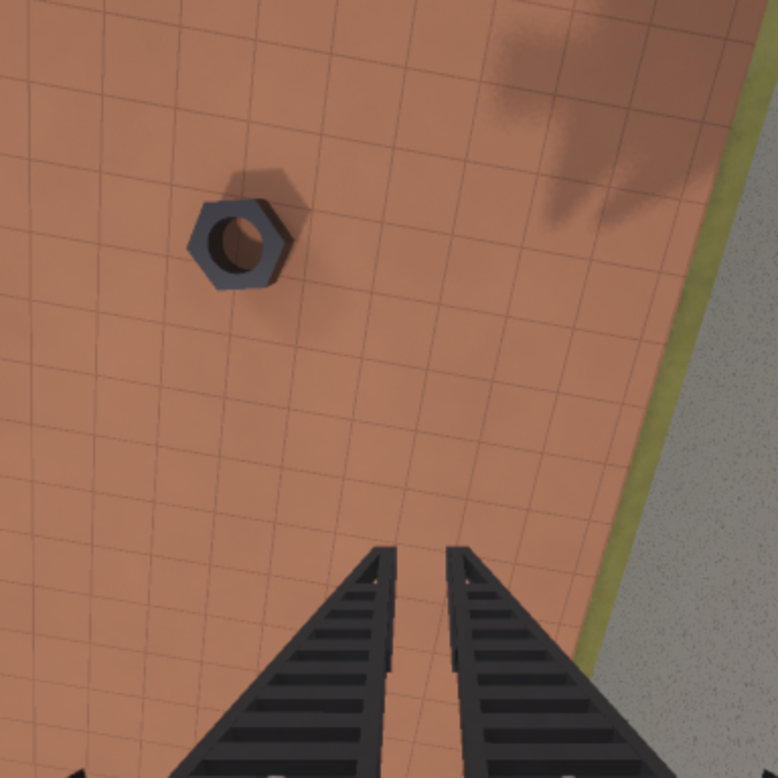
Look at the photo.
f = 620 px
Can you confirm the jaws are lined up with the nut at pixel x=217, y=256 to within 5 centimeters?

Nope

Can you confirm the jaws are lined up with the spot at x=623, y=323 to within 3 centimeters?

Nope

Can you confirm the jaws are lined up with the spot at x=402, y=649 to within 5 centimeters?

Nope

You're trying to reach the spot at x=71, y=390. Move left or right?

Left

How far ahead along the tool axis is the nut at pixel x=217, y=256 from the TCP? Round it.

Around 11 centimeters

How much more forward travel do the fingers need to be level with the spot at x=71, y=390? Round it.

Around 12 centimeters

